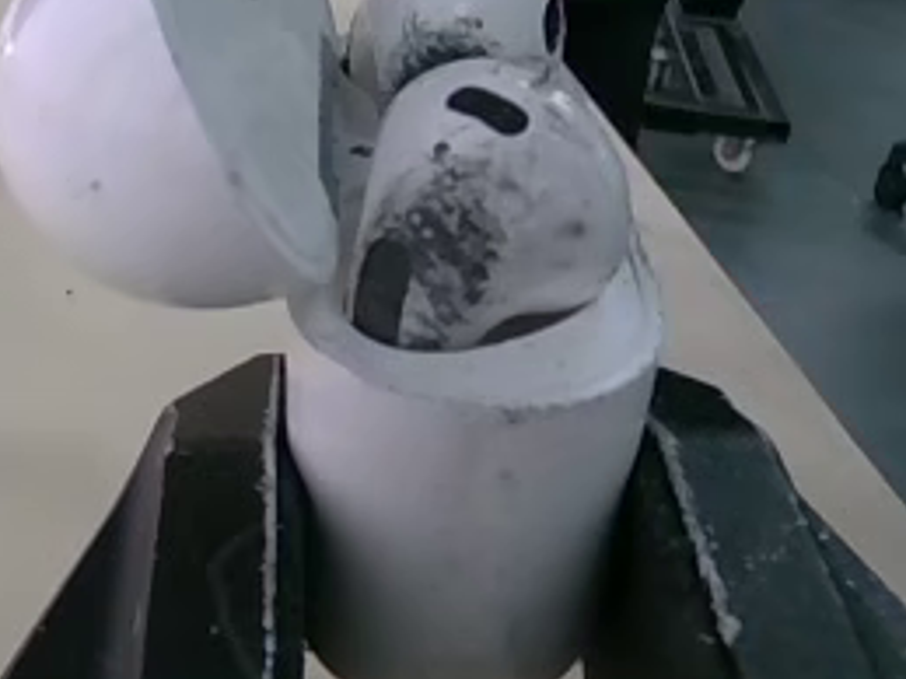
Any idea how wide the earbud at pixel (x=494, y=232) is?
Something like 1.4 centimeters.

